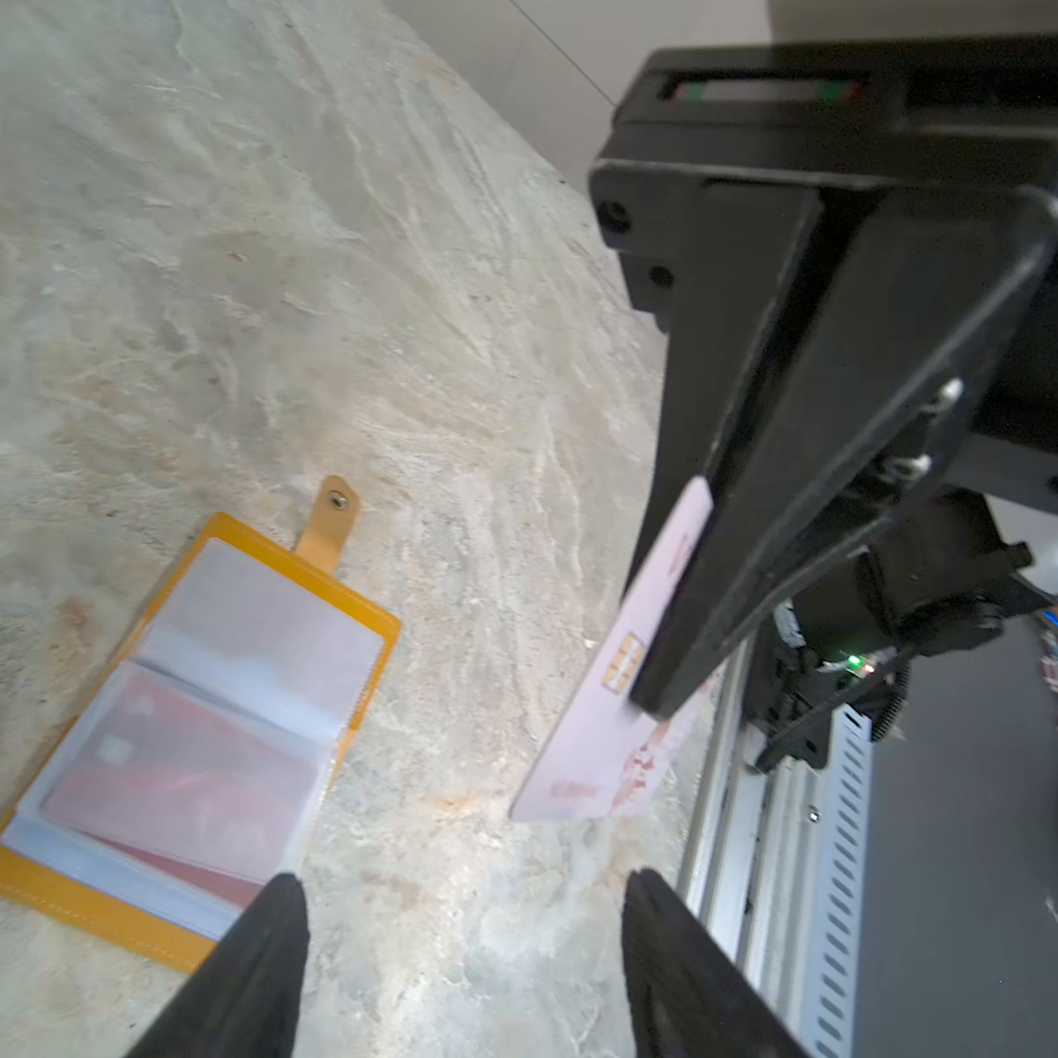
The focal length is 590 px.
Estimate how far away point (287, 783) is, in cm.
25.1
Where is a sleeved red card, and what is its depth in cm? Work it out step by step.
Pixel: (188, 779)
Opposite edges: (117, 654), (323, 797)
Size in the image = sqrt((323 - 117)^2 + (797 - 654)^2) = 251 px
Real size ≈ 10.2 cm
Depth = focal length * real size / size in the image = 590 * 10.2 / 251 = 24.0 cm
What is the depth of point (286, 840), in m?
0.243
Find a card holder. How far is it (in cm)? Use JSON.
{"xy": [64, 894], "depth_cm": 21.1}
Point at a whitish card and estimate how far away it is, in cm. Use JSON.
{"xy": [599, 742], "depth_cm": 9.9}
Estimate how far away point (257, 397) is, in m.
0.327
